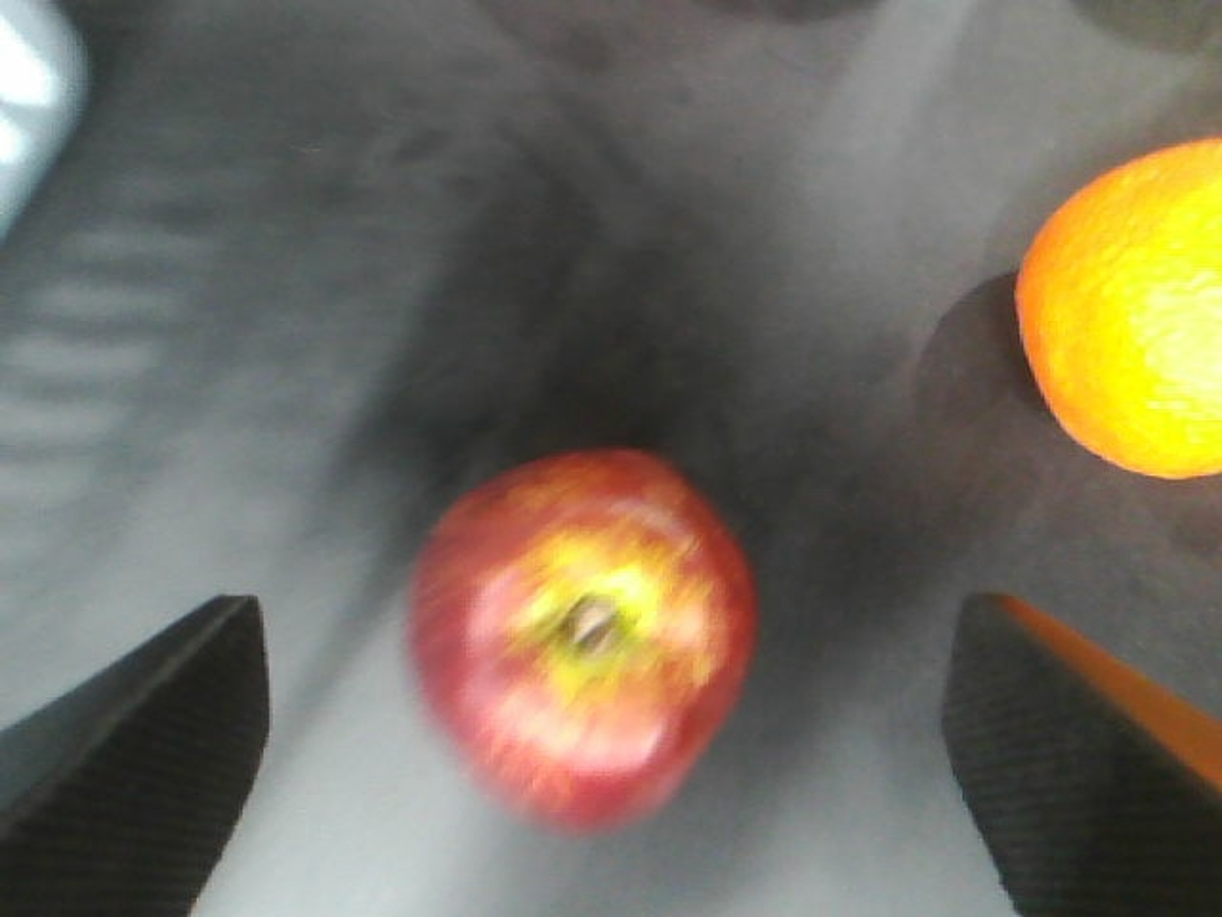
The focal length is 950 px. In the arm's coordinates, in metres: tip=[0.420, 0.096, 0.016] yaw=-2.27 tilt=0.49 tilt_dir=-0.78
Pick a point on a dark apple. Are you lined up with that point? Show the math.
Dark apple: at (583, 619)
Where the gripper would land: (596, 628)
Offset right in the picture ≈ -0.003 m
Offset up in the picture ≈ 0.002 m
Picture right, in the arm's axes = (cos(yaw), sin(yaw)) = (cos(-2.27), sin(-2.27)) = (-0.644, -0.765)
Picture up, in the arm's axes = (-sin(yaw), cos(yaw)) = (0.765, -0.644)
Move = offset right × picture right + offset up × picture up = -0.003 × (-0.644, -0.765) + 0.002 × (0.765, -0.644) = (0.003, 0.001) m
Goal = tip + move = (0.420, 0.096) + (0.003, 0.001) = (0.423, 0.097) m
Distance to move = √(0.003² + 0.001²) = 0.003 m
Lined up (within 0.02 m)? 0.003 < 0.02, so yes
